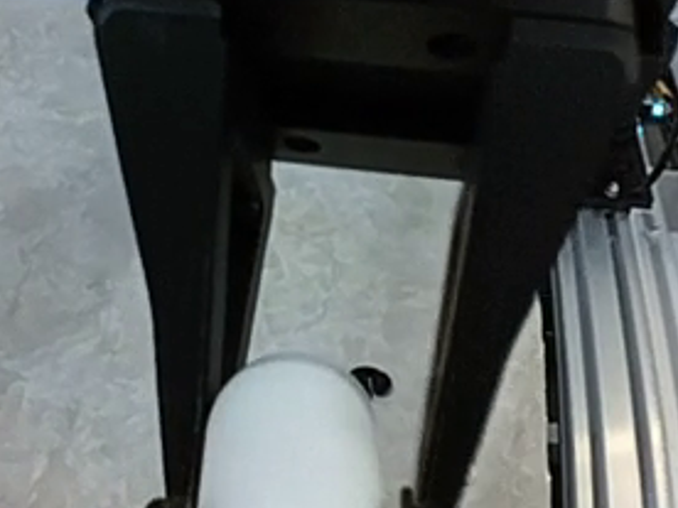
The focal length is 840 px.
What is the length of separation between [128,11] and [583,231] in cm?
52.8

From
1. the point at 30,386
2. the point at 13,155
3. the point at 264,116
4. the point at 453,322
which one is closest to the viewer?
the point at 453,322

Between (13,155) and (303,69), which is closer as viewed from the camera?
(303,69)

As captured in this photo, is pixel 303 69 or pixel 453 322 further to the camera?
pixel 303 69

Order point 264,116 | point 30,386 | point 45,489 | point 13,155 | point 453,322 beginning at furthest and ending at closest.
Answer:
point 13,155 → point 30,386 → point 45,489 → point 264,116 → point 453,322

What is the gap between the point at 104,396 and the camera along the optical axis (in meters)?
0.481

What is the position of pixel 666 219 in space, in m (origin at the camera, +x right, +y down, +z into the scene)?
(0.251, -0.020, 0.610)

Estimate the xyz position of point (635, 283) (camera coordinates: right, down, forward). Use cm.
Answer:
(20.6, 2.5, 56.2)

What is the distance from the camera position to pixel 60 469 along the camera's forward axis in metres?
0.443

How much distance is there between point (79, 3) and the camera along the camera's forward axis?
799mm

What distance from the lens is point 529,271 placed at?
116 mm

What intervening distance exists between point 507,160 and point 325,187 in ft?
1.667

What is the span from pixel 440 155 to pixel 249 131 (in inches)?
1.67

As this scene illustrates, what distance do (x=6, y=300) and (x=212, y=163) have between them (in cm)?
45.5

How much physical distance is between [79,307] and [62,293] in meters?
0.018

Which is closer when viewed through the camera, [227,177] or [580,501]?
[227,177]

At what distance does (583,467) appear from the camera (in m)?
0.461

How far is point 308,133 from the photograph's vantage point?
0.527 ft

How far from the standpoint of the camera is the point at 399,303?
1.791ft

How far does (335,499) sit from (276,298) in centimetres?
45.0

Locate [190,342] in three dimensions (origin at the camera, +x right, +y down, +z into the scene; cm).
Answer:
(-2.2, 1.3, 12.1)

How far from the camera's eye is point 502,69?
111 mm

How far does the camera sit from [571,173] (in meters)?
0.113
